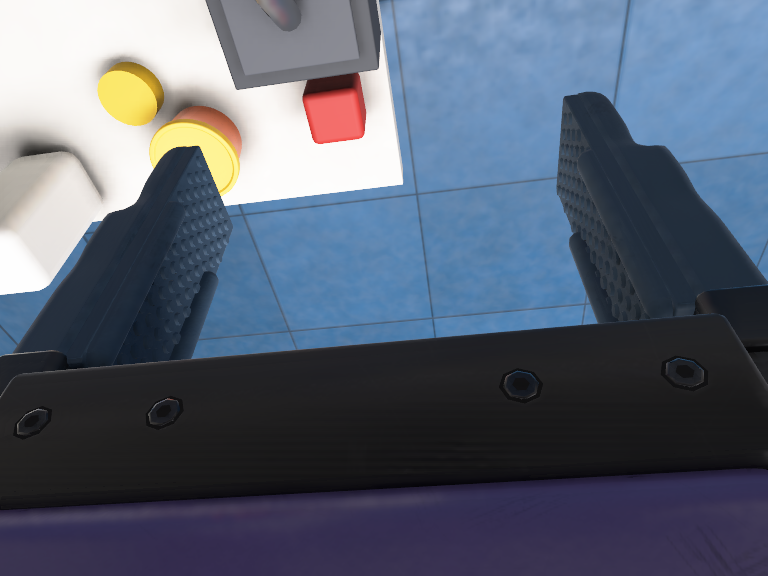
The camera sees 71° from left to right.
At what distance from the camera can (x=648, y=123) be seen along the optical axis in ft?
4.406

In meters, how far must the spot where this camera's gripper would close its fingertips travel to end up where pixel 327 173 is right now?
0.564

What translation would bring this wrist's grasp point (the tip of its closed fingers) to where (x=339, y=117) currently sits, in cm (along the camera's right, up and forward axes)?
(-4.7, 15.0, 43.1)

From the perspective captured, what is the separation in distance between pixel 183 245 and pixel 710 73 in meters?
1.468

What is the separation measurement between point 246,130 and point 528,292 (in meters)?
1.273

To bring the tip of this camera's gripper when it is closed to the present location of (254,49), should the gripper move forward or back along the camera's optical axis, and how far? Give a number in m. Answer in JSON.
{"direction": "forward", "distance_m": 0.337}

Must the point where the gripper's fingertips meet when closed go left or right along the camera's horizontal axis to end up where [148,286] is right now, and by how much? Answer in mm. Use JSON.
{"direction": "left", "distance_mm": 47}

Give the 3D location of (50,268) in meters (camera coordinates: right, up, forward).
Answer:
(-0.374, 0.022, 0.608)

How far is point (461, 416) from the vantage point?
60mm

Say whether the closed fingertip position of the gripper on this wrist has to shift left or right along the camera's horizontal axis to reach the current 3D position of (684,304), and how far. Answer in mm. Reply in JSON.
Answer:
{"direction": "right", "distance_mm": 45}

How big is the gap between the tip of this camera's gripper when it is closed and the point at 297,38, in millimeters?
387

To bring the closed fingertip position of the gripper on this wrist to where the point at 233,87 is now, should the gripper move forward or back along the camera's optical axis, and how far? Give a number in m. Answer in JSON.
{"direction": "forward", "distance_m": 0.472}

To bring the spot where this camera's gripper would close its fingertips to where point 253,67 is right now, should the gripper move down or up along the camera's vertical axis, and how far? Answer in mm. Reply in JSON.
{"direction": "up", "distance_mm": 169}

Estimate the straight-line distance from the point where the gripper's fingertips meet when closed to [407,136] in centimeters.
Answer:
127.7

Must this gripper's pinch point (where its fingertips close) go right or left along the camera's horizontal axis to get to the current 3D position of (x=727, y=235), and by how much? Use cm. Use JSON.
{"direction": "right", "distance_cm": 5.7}

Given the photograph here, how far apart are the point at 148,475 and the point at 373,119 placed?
626mm

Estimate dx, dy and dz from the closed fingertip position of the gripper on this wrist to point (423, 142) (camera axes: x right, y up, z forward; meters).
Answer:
(0.102, 0.339, 1.237)

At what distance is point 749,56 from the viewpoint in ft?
4.032

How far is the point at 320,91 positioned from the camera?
0.568 metres

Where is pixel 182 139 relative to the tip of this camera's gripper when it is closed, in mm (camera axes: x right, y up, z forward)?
(-224, 132, 453)
